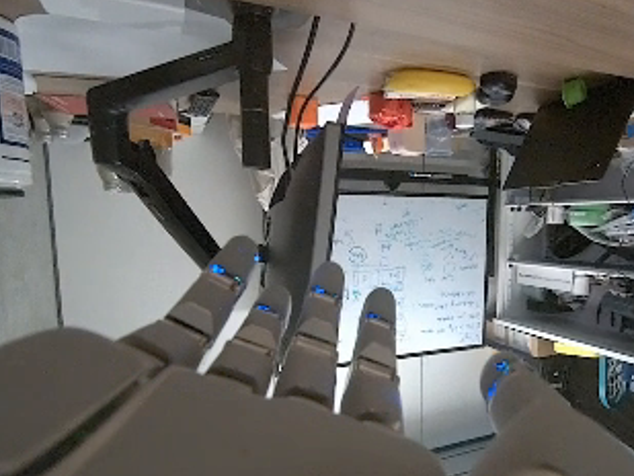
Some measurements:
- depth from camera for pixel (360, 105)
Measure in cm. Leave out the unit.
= 109.6
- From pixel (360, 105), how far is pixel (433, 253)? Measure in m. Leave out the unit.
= 1.349
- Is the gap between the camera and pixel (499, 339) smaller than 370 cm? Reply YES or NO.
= YES
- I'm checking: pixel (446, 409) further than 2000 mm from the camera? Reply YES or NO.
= YES
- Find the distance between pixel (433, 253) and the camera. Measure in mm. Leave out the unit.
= 2294
